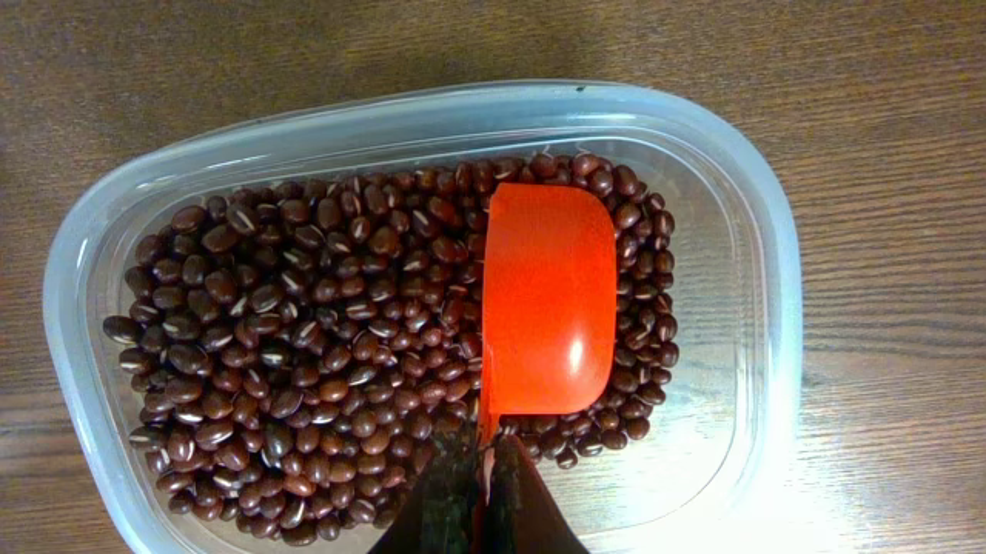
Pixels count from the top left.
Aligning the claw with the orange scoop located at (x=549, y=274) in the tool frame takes 0.5 in right and 1.0 in up.
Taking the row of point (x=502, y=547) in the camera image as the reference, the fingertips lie above it.
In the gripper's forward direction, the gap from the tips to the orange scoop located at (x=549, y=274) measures 1.1 in.
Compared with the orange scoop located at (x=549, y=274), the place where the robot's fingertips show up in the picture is lower.
